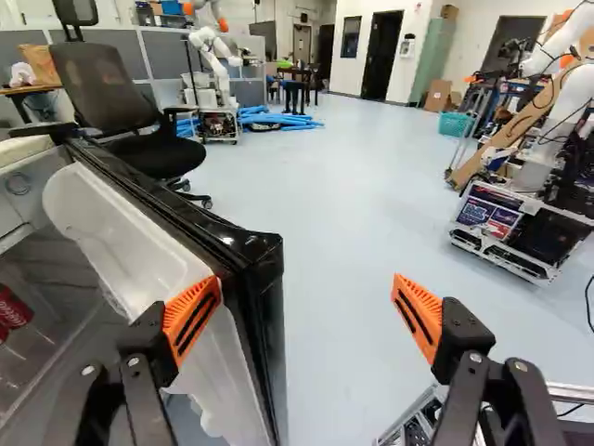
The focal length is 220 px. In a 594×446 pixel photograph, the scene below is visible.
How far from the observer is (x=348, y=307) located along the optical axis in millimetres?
1034

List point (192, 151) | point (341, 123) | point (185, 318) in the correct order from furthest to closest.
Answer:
point (341, 123) → point (192, 151) → point (185, 318)

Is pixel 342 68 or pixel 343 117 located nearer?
pixel 343 117

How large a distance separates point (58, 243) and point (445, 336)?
73.6cm

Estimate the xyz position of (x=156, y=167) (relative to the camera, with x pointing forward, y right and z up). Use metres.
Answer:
(1.167, -0.794, 0.341)

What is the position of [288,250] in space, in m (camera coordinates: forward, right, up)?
(1.330, -0.107, -0.110)

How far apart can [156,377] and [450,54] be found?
8.35 metres

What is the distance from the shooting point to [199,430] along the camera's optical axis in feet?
2.14

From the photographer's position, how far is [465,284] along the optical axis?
1.17 m

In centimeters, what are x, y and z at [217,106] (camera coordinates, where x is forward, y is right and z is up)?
(266.9, -107.1, 152.3)

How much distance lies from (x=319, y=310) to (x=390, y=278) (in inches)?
17.42

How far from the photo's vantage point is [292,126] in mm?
3591

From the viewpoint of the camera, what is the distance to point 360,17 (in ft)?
19.81

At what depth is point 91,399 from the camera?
8.9 cm

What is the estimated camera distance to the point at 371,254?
1334 millimetres

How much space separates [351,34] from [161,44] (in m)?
5.91

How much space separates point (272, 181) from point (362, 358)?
5.349ft

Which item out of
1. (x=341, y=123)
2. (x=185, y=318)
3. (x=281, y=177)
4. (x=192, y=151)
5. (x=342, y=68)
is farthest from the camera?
(x=342, y=68)

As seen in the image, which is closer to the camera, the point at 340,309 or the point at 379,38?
the point at 340,309

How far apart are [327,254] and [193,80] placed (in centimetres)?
253.5

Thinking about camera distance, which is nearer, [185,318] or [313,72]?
[185,318]

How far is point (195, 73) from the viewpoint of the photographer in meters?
2.59

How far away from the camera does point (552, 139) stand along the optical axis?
1.02 meters
